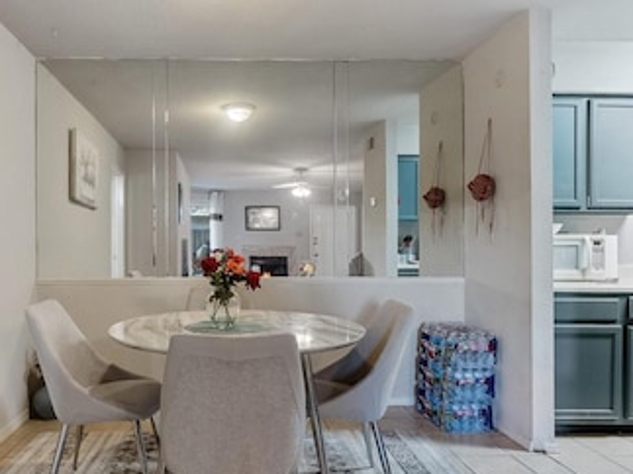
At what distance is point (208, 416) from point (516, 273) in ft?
7.31

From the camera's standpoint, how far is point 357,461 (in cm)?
277

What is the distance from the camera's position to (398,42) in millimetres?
3531

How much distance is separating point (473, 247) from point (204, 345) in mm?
2638

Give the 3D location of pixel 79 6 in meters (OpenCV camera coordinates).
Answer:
(-1.26, -1.22, 2.68)

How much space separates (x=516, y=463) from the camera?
2.91 meters

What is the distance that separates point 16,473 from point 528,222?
2930 millimetres

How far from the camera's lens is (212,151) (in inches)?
171

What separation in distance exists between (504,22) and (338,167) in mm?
1397

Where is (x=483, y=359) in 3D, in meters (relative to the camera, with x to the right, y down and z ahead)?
(0.95, 0.73, 3.38)

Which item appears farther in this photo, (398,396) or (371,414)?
(398,396)

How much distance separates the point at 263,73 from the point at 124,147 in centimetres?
116

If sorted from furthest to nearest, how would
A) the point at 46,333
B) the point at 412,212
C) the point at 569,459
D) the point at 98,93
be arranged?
the point at 412,212, the point at 98,93, the point at 569,459, the point at 46,333

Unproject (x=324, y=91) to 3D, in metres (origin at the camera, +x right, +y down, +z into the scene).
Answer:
(0.03, -1.06, 3.94)

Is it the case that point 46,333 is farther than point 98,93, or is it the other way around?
point 98,93

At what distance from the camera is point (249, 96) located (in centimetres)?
394

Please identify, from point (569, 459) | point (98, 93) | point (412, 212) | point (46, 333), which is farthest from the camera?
point (412, 212)

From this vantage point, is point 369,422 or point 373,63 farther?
point 373,63

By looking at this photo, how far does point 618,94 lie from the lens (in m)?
3.66

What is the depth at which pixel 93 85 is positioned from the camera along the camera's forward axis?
3.59 meters

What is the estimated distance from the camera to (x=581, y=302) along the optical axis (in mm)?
3338

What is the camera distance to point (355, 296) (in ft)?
12.5

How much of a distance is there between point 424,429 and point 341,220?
4.98 feet
